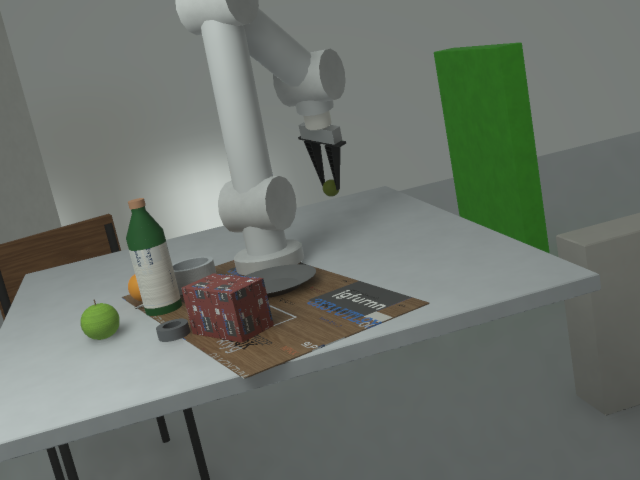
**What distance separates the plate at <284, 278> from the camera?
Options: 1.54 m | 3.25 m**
1.54 m

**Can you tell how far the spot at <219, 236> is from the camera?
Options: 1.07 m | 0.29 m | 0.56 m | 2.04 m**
2.04 m

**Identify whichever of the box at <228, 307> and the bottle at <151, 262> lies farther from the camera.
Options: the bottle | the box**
the bottle

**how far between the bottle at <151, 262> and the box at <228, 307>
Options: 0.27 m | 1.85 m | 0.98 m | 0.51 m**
0.27 m

